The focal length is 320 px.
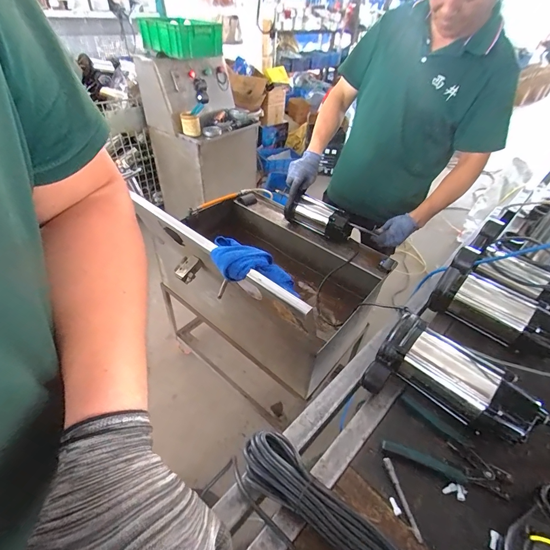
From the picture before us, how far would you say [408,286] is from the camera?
6.164 feet

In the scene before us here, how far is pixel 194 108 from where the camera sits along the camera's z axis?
66.90 inches

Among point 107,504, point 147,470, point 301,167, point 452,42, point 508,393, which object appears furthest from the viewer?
point 301,167

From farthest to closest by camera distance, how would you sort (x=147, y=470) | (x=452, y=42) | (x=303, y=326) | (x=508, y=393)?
(x=452, y=42)
(x=303, y=326)
(x=508, y=393)
(x=147, y=470)

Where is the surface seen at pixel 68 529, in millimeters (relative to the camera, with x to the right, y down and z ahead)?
(-124, 152, 189)

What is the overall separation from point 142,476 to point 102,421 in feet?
0.158

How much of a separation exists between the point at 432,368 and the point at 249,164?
1638mm

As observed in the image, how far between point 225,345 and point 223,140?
1117mm

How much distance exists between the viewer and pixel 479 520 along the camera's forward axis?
43.6cm

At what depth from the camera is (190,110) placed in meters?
1.687

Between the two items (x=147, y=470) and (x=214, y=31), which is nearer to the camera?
(x=147, y=470)

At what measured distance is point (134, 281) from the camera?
0.306 m

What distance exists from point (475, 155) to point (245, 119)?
4.469 feet

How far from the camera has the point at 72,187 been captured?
0.297 metres

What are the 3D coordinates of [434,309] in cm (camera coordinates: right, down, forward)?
(36.7, 7.9, 72.5)

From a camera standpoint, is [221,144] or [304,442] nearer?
[304,442]

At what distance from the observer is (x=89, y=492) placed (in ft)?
0.666

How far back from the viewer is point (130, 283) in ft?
0.989

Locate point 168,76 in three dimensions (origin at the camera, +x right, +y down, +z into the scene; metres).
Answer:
(-0.543, -1.012, 1.609)

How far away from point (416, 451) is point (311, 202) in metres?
0.835

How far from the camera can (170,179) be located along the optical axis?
1986 mm

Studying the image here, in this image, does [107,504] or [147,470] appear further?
[147,470]

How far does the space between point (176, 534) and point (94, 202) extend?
284mm
